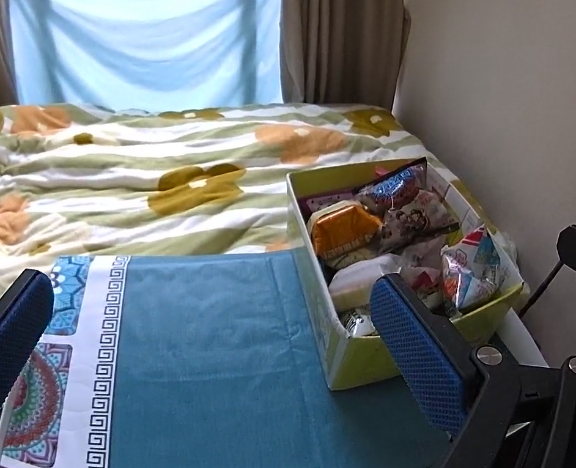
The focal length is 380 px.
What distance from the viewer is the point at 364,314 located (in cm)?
40.8

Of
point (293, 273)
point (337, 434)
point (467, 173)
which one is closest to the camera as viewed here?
point (337, 434)

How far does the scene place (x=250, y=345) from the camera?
459mm

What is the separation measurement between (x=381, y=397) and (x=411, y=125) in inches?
49.79

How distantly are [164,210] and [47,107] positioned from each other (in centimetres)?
71.5

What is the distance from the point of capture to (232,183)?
98.8 centimetres

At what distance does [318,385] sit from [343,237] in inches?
7.20

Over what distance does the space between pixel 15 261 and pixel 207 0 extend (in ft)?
4.002

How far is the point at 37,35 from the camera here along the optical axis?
3.691ft

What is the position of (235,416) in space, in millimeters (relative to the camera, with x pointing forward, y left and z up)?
(383, 49, -206)

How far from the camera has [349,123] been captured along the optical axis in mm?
1344

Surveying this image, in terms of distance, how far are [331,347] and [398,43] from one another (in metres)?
1.380

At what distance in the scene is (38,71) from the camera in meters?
1.219

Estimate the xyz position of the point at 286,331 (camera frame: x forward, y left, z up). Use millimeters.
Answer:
(482, -1, -128)

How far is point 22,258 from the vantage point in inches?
28.14

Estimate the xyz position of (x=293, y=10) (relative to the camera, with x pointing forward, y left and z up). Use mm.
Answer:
(1215, -51, 813)

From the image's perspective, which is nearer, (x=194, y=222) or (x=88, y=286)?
(x=88, y=286)

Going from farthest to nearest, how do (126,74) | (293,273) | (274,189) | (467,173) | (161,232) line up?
(126,74) > (467,173) > (274,189) > (161,232) > (293,273)

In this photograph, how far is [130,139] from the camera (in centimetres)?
108.5

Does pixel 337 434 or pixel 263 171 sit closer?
pixel 337 434

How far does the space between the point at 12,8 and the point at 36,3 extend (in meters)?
0.118

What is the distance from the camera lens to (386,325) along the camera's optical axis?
0.123 meters

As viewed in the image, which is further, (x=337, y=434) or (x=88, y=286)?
(x=88, y=286)
